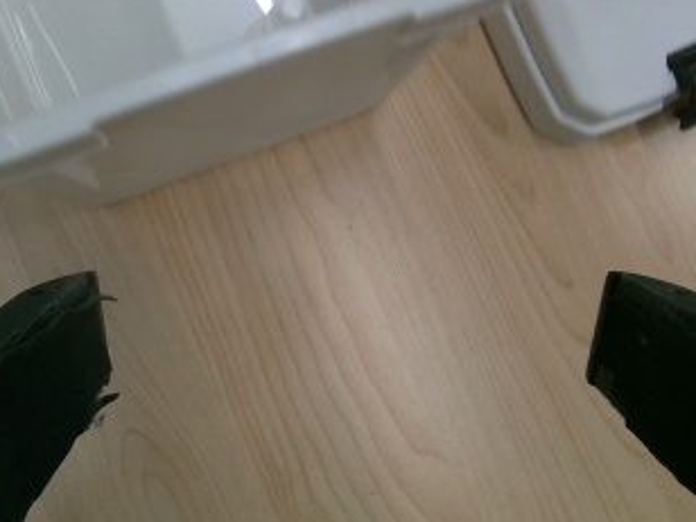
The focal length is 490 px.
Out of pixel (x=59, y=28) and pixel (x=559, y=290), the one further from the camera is pixel (x=559, y=290).
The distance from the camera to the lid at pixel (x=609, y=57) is 22.6 cm.
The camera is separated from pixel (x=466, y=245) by 24.1 cm.
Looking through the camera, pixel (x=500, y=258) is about 24.5 cm away.
